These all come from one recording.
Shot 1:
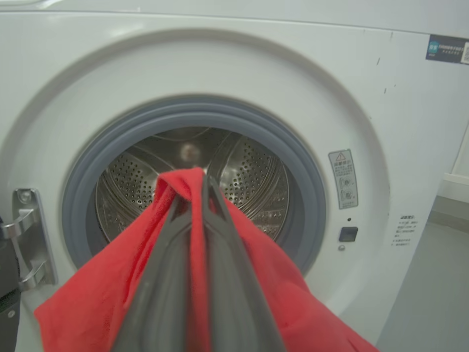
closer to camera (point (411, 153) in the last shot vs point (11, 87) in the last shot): point (11, 87) in the last shot
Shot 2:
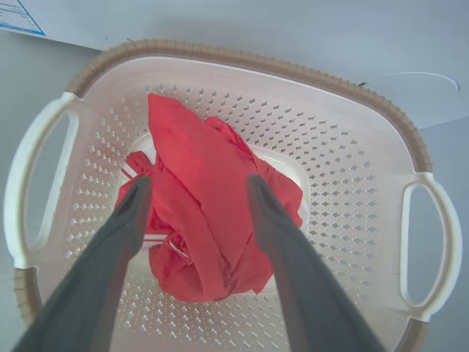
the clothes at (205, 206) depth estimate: 0.191 metres
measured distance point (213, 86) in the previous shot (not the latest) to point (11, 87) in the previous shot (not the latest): 0.203 metres
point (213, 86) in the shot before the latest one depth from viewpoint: 0.258 metres
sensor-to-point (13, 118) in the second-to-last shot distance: 0.219 metres
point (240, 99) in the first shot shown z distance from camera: 0.268 metres
